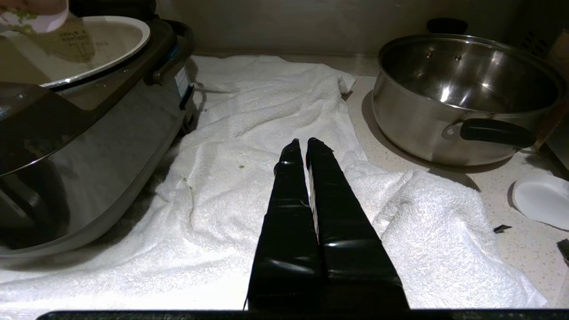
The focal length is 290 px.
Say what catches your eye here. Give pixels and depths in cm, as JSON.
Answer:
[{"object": "steel pan", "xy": [467, 98], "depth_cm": 47.7}, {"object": "rumpled white towel", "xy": [249, 134], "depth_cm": 44.1}]

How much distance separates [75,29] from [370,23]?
20.08 inches

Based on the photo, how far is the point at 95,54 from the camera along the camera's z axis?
0.425 metres

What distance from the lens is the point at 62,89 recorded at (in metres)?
0.268

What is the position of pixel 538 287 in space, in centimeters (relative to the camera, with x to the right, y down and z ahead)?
(26.1, 13.0, 29.6)

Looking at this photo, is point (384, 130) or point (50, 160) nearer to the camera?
point (50, 160)

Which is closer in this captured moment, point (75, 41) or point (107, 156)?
point (107, 156)

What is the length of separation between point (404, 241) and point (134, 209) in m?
0.313

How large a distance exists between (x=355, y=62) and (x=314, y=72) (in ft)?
0.399

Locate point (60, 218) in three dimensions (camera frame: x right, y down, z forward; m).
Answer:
(-0.194, 0.048, 0.246)

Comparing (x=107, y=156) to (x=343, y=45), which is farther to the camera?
(x=343, y=45)

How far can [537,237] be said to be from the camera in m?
0.336

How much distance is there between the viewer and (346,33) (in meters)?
0.605

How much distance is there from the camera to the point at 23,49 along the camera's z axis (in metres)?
0.376

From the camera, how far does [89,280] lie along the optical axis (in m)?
0.282

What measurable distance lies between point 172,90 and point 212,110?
4.31 inches

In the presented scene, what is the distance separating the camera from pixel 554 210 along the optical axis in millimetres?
358

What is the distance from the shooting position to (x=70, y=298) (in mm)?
273
